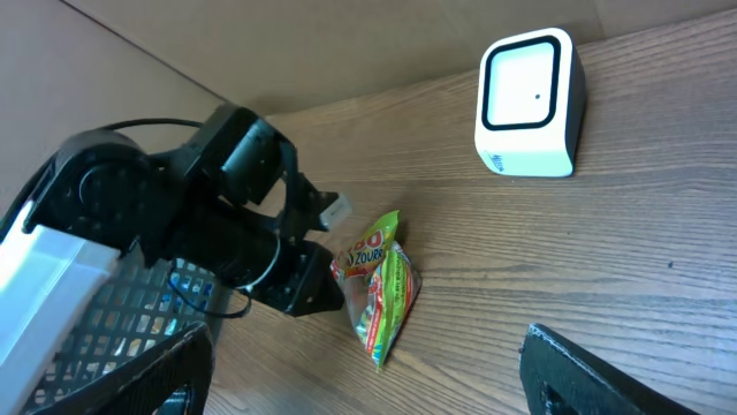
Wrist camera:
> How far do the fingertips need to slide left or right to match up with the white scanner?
Right by 6.0 inches
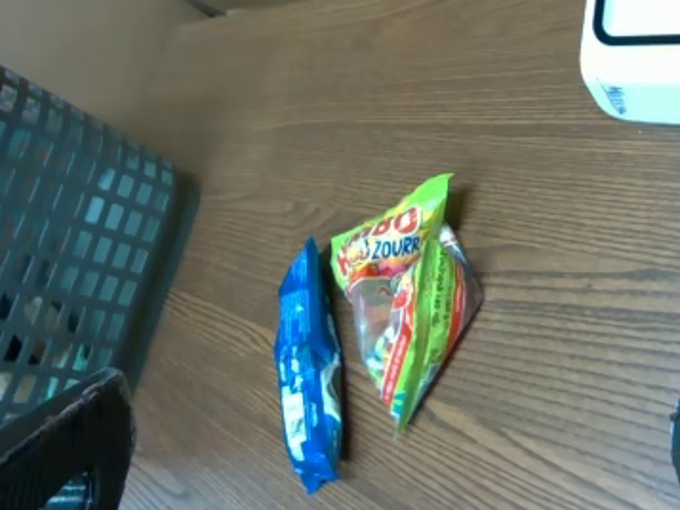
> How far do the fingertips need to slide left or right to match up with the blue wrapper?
Left by 3.0 inches
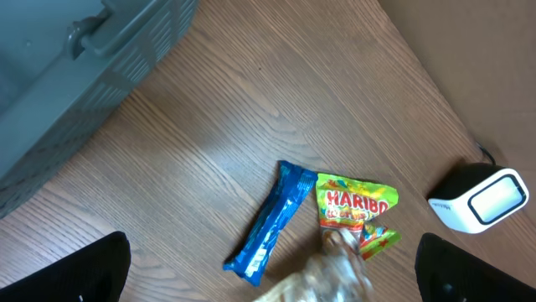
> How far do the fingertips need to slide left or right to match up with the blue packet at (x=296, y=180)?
Right by 1.6 inches
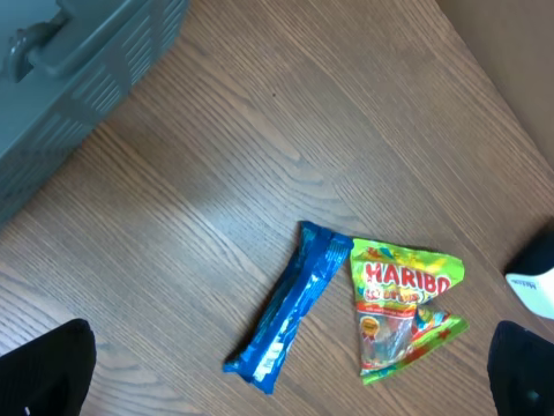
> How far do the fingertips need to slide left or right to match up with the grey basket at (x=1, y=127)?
Left by 4.9 inches
